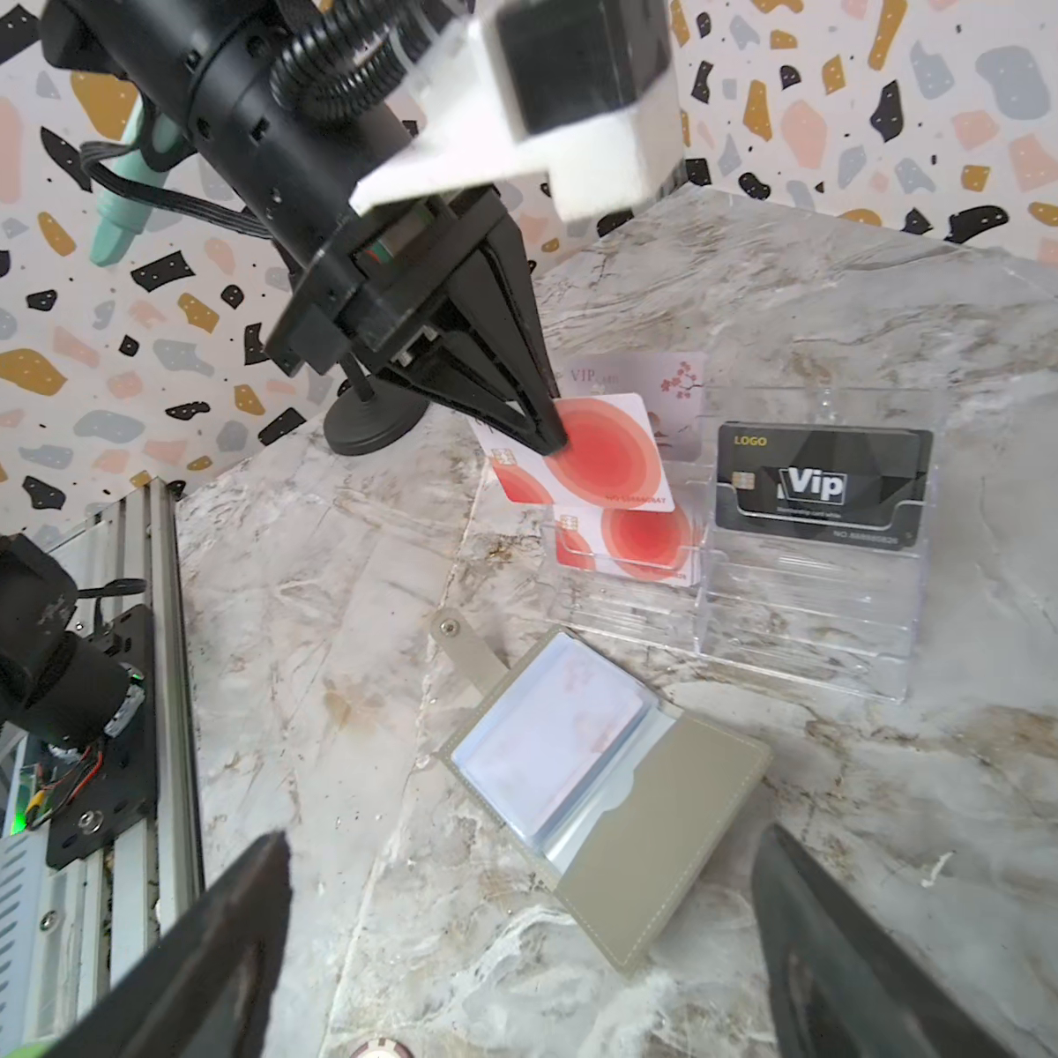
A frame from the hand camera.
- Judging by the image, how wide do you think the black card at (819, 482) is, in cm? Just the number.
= 5.4
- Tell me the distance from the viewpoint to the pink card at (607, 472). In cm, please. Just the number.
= 26.7
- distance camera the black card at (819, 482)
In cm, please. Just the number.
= 29.4
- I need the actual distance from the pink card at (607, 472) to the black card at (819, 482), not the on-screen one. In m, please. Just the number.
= 0.113
